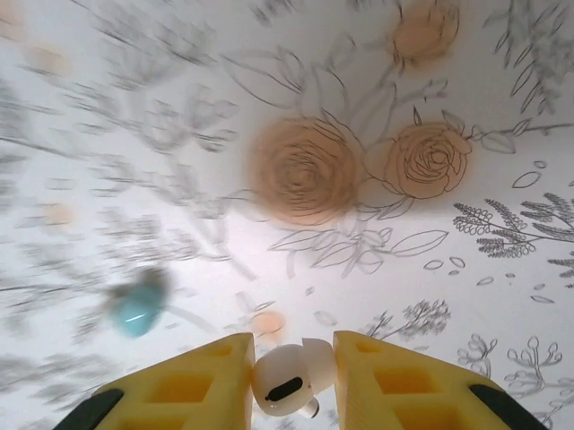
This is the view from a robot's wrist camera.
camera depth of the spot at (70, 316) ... 15.1 cm
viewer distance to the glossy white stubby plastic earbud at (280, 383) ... 8.1 cm
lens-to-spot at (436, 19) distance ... 10.0 cm
